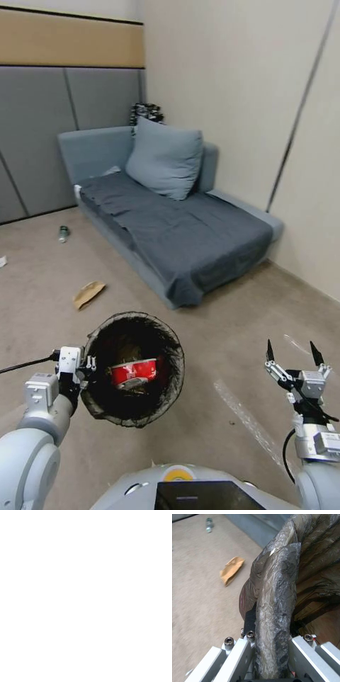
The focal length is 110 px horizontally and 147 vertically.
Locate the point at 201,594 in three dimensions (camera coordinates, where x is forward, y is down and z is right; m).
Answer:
(0.670, -0.014, -0.328)

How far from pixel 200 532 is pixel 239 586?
0.74 m

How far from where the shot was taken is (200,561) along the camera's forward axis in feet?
2.78

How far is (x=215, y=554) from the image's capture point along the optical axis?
0.89 meters

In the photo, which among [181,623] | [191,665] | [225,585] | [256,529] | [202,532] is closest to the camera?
[191,665]

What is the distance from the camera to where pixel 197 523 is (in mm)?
1198

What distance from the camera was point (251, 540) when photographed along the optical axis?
967mm

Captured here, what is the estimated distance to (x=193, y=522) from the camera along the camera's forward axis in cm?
121.7

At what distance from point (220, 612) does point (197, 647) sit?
16.7 cm

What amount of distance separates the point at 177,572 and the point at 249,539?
0.60 metres

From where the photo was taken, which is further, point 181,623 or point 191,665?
point 181,623

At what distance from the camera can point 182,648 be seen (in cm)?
50.4

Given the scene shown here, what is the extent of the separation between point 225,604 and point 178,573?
45.6 cm

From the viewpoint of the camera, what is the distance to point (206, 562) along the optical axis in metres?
0.84

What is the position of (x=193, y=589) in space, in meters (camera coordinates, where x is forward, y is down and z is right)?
(0.698, -0.039, -0.393)

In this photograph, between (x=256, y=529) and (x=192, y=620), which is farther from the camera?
(x=256, y=529)

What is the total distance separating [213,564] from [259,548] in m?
0.36

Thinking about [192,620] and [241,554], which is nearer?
[192,620]

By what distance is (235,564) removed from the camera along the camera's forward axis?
74.7 centimetres

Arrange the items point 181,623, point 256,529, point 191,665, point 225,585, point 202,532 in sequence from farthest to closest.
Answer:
point 202,532
point 256,529
point 225,585
point 181,623
point 191,665

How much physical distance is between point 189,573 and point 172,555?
0.908ft

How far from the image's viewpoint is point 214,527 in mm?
1124

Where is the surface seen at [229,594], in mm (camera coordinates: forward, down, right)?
(655, -14, -156)
